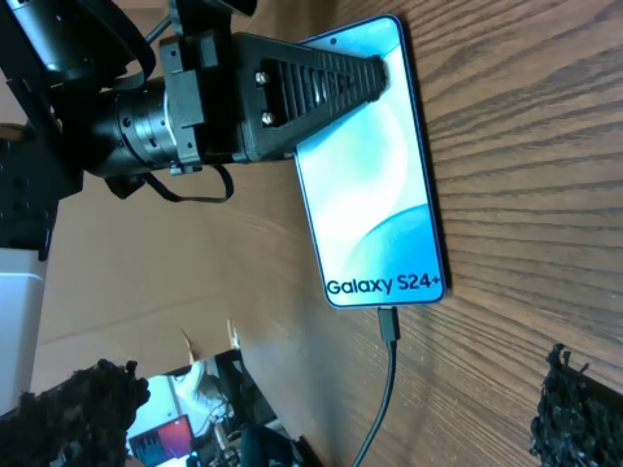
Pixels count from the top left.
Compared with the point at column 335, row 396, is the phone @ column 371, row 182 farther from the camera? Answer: no
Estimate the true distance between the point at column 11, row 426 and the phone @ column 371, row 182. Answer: 199mm
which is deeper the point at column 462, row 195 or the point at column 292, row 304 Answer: the point at column 292, row 304
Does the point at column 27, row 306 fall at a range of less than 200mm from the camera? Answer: no
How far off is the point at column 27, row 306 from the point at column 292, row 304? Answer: 297mm
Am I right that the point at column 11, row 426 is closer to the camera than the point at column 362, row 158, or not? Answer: yes
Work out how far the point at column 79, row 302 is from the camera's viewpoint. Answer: 919mm
